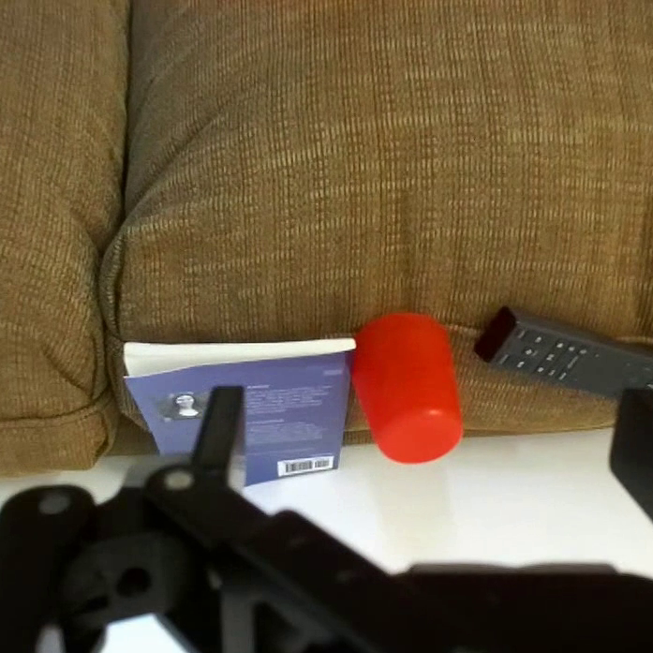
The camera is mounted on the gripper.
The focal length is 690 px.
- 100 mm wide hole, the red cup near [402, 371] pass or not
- yes
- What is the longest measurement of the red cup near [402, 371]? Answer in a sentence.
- I make the red cup near [402, 371] about 103 mm.
